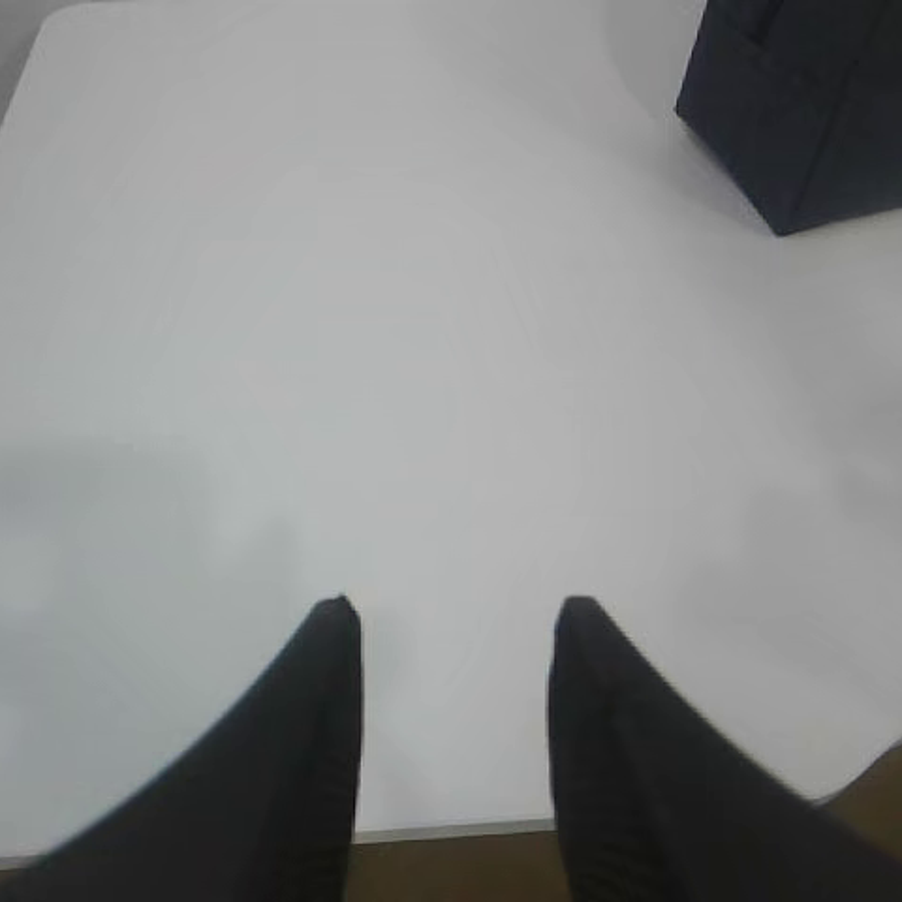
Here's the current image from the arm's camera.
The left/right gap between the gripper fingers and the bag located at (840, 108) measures 0.194 metres right.
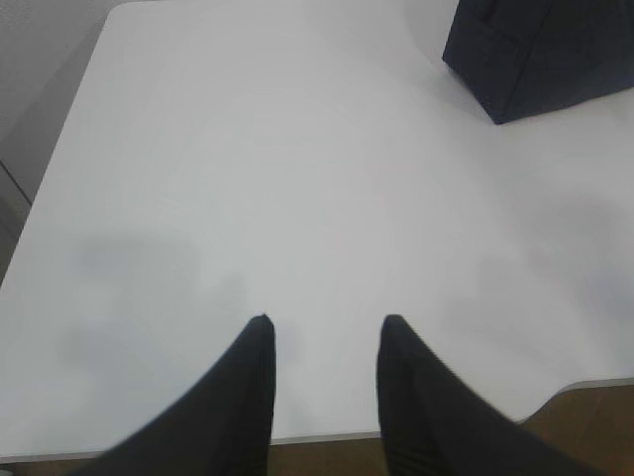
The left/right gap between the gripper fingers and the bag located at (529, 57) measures 0.194 metres right.
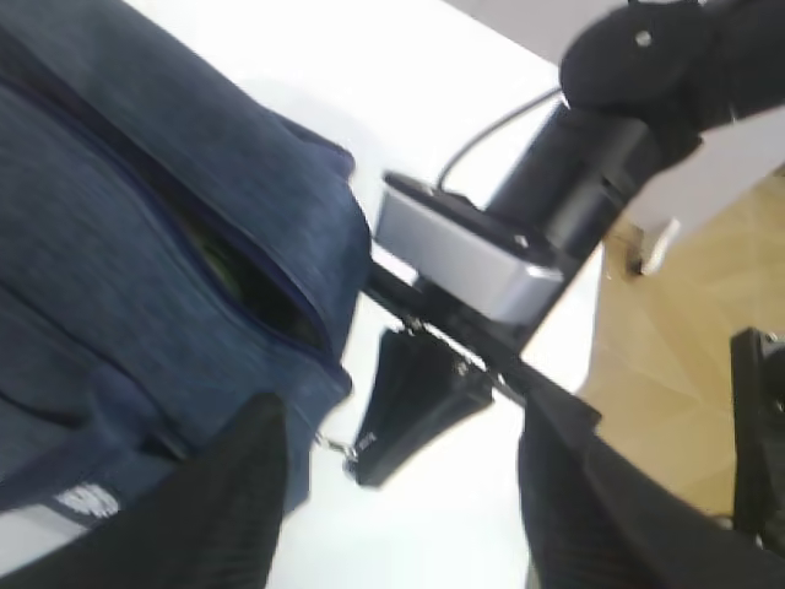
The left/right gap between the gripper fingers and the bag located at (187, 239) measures 0.068 metres left.
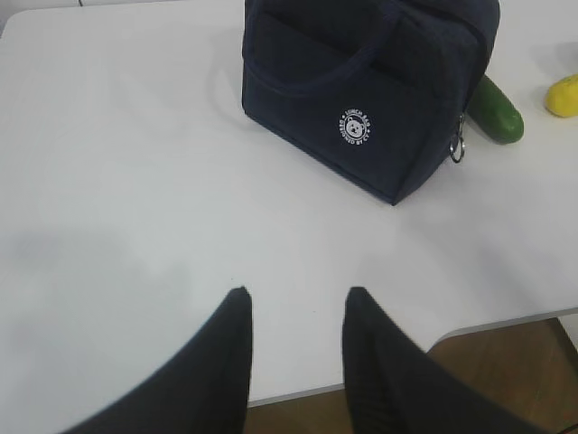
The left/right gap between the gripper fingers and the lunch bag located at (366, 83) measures 0.060 metres right.
